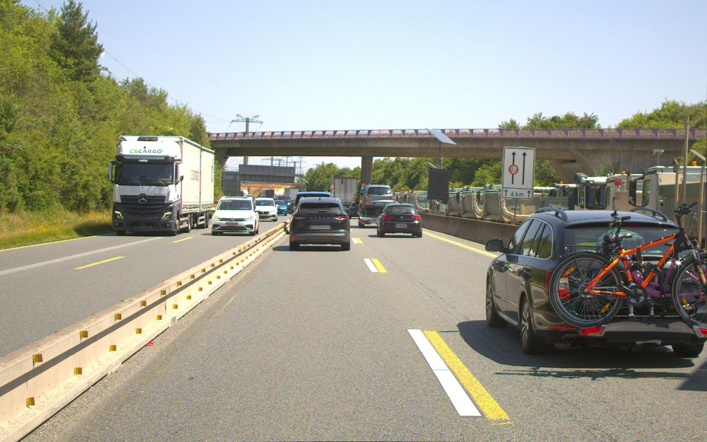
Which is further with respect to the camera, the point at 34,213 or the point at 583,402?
the point at 34,213

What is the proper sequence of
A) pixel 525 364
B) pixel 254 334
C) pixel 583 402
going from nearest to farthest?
1. pixel 583 402
2. pixel 525 364
3. pixel 254 334

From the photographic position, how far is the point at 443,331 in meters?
14.7

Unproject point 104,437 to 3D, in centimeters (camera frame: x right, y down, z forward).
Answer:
(-158, 140, 805)

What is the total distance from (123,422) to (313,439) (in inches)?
55.5

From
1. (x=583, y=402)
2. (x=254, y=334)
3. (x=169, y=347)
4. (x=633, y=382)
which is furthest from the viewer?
(x=254, y=334)

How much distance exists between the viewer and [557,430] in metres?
8.46

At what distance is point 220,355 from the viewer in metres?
12.4

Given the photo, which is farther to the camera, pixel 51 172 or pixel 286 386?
pixel 51 172

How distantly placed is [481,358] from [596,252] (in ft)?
6.71

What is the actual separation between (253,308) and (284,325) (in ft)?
8.02

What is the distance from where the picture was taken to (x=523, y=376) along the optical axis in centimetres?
1104

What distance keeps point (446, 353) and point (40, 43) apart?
6205cm

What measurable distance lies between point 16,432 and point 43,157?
49.5 meters

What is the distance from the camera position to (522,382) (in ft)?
35.2

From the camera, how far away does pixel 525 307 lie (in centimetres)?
1303

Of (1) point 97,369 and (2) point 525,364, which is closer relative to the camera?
(1) point 97,369

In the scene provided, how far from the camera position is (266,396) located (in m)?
9.77

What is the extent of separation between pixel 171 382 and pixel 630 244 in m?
4.00

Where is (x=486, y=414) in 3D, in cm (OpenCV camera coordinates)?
(96, 139, 891)

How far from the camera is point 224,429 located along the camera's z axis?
827cm

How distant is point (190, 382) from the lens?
1057 cm

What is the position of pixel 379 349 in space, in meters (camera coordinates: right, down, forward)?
(0.29, 1.35, 12.90)
